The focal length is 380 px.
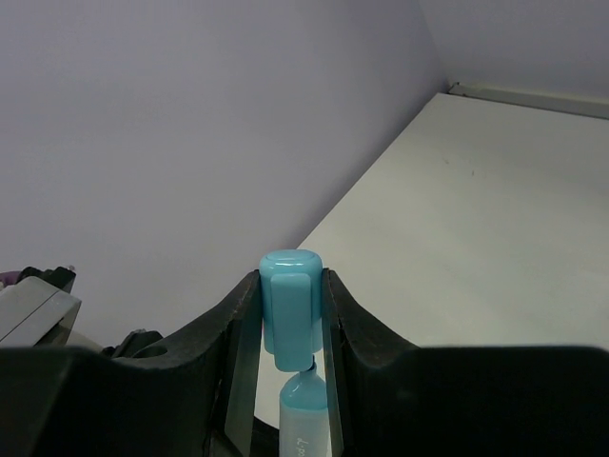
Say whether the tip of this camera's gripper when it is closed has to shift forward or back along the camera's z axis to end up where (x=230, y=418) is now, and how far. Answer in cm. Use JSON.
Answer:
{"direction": "back", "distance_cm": 6.8}

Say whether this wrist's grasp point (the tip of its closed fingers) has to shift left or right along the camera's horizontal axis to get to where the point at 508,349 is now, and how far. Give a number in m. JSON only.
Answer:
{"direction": "right", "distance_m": 0.024}

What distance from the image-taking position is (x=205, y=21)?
47.9 centimetres

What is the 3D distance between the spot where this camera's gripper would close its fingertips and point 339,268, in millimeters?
454

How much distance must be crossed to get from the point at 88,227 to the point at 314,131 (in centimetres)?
36.7

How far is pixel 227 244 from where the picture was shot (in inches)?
24.63

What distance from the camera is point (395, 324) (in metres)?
0.49

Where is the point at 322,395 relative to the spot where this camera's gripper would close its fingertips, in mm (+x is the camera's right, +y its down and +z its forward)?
(12, 52, 14)

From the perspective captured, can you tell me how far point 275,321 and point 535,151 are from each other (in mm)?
524

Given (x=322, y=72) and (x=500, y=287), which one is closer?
(x=500, y=287)

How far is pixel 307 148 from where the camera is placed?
2.059 feet

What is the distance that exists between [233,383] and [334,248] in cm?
55.0

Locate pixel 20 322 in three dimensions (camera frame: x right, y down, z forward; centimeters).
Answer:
(-10.6, 3.4, 13.8)

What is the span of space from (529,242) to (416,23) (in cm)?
41.9

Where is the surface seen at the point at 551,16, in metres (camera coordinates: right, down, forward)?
(0.316, -0.277, 0.480)

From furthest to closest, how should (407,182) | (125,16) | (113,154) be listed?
1. (407,182)
2. (113,154)
3. (125,16)

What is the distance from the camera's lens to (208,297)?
0.65m

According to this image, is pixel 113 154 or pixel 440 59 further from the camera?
pixel 440 59

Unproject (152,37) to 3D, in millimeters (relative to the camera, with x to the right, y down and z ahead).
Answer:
(-189, -238, 458)

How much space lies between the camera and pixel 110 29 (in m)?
0.43

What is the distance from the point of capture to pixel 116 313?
0.58 m

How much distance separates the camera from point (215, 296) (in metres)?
0.65

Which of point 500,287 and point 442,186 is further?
point 442,186

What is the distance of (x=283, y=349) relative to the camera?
143 millimetres

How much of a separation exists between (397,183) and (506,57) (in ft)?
0.83

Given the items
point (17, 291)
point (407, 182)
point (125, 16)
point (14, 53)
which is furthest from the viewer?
point (407, 182)

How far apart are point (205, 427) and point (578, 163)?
1.842 ft
